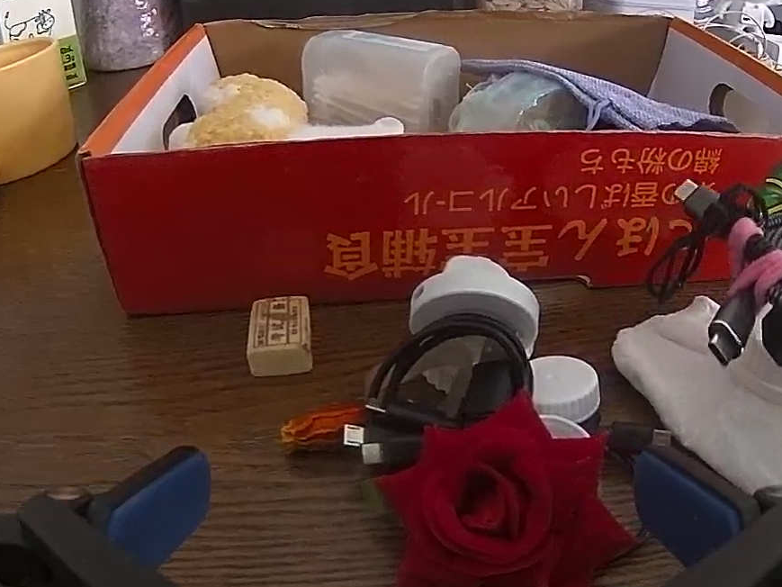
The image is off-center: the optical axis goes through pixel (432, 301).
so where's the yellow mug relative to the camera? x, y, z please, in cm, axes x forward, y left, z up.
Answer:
(34.7, 25.9, 10.8)
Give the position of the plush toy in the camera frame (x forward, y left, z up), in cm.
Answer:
(28.5, 7.9, 8.0)
